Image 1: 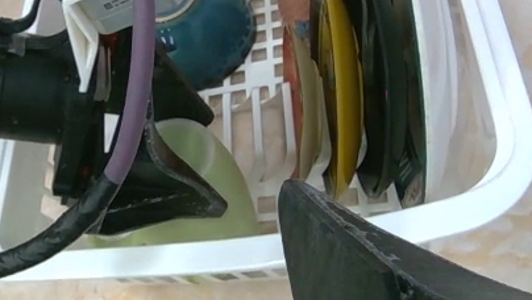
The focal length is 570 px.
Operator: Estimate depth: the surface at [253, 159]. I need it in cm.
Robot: 47.3
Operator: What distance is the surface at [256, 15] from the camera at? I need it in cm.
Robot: 53.0
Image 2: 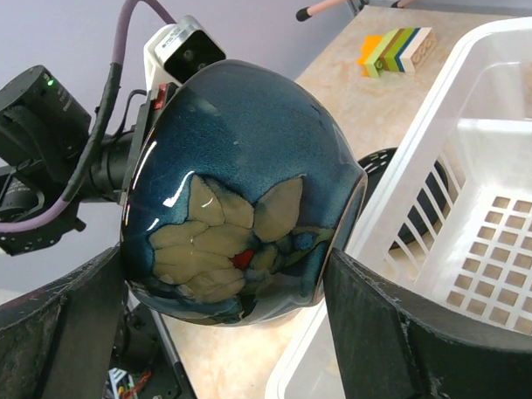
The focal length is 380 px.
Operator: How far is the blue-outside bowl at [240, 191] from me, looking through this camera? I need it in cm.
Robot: 12.3
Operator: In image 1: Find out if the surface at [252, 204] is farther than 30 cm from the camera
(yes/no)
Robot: Yes.
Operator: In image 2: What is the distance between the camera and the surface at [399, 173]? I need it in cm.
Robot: 35.3
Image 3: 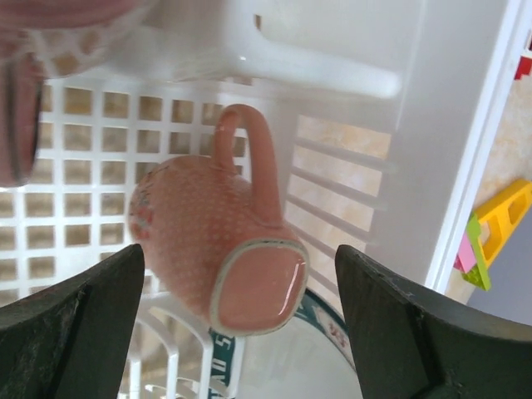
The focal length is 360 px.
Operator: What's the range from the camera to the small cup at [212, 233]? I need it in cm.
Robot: 15.5
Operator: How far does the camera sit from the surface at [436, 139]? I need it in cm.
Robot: 16.4
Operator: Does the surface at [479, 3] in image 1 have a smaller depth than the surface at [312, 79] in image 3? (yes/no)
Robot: No.
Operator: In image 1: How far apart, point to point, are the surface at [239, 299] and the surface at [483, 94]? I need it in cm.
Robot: 22.9
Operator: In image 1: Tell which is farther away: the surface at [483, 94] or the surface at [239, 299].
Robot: surface at [239, 299]
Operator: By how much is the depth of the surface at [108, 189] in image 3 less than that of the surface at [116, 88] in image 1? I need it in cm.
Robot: 4.9
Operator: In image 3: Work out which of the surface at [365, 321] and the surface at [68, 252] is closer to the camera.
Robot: surface at [365, 321]
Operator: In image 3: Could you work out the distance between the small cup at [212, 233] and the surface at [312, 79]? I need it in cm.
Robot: 7.8
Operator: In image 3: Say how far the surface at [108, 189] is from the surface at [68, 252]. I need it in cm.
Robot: 4.7
